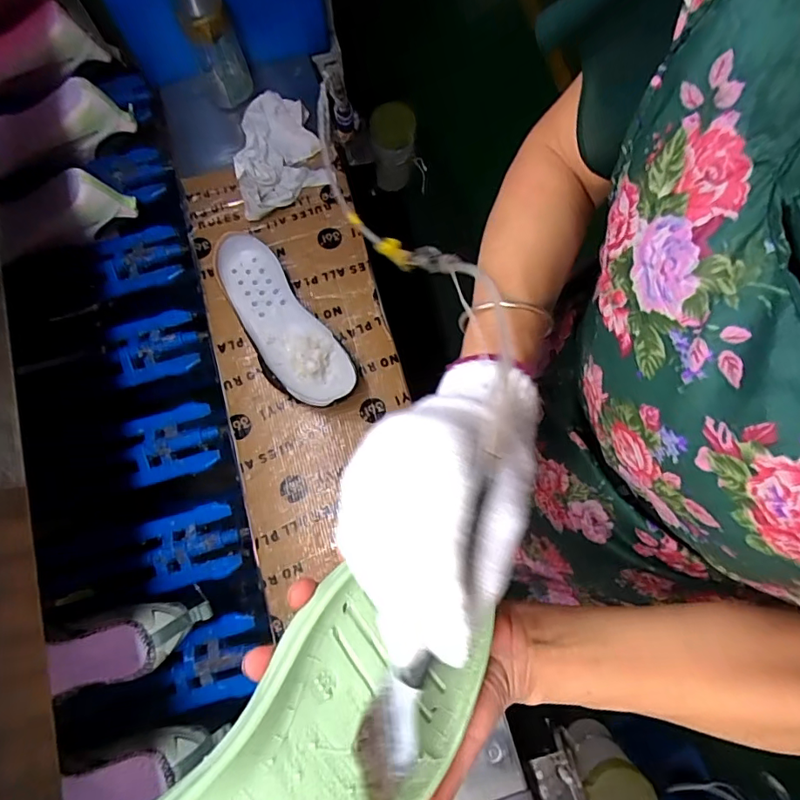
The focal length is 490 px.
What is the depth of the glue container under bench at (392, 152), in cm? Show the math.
Endpoints: (392, 101), (392, 191)
Actual size ≈ 15.0 cm
Apparent size = 191 - 101 = 90 px
Distance from the camera = focal length * actual size / apparent size = 490 * 15.0 / 90 = 81.7 cm
